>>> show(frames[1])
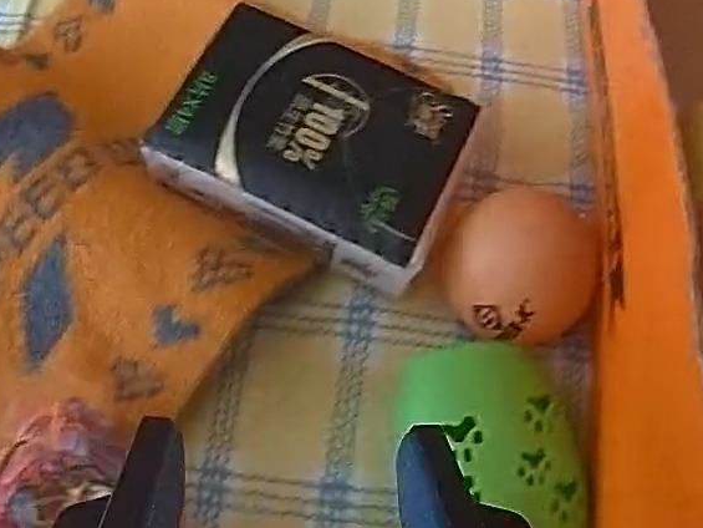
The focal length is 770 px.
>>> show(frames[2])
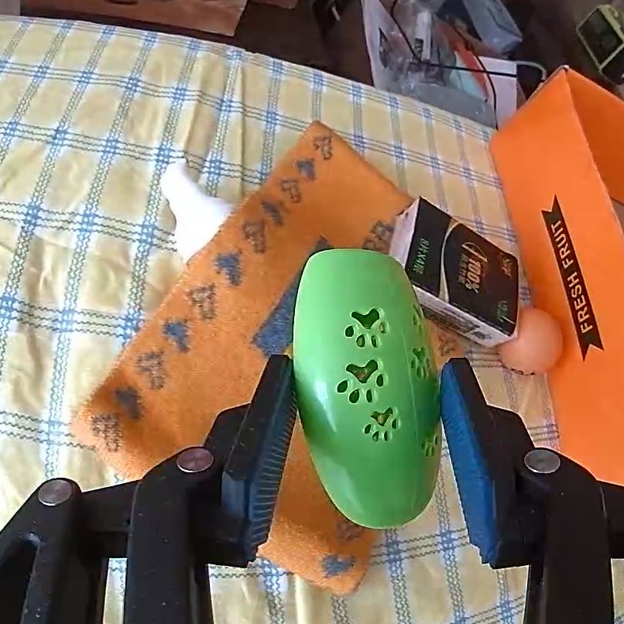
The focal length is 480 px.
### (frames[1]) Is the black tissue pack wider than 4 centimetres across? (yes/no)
yes

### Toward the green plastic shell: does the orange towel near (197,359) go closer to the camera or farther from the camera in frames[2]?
closer

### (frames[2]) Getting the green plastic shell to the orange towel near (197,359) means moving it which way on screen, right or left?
left

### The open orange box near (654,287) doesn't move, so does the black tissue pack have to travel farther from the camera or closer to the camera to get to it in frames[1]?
closer

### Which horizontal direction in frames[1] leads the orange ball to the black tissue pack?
left

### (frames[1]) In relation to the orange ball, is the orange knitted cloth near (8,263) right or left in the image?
left

